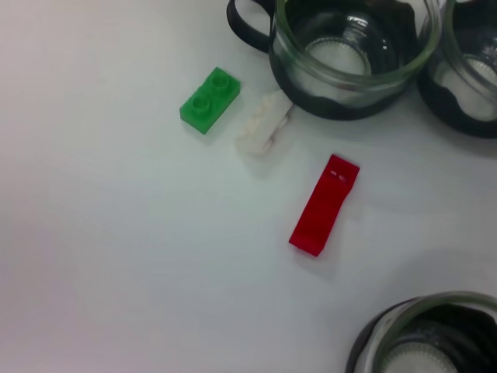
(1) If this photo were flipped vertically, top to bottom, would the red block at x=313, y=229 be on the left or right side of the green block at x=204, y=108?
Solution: right
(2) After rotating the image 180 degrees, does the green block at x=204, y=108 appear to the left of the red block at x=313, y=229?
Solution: no
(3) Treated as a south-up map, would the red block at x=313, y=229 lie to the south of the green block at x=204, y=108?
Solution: no
